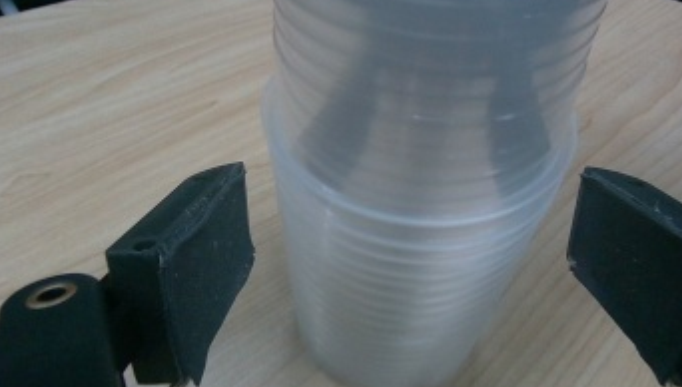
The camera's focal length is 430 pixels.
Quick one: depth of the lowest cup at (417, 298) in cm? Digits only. 10.6
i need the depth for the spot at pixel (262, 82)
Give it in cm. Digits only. 27.4
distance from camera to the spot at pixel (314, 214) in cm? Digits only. 9.9
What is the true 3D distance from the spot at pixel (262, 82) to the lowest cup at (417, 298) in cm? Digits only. 20.5
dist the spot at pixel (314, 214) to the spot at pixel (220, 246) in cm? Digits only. 2.3
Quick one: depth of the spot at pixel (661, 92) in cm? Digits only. 26.8
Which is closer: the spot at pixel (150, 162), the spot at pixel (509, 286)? spot at pixel (509, 286)
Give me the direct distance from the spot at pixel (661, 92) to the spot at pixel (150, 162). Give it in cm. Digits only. 31.6
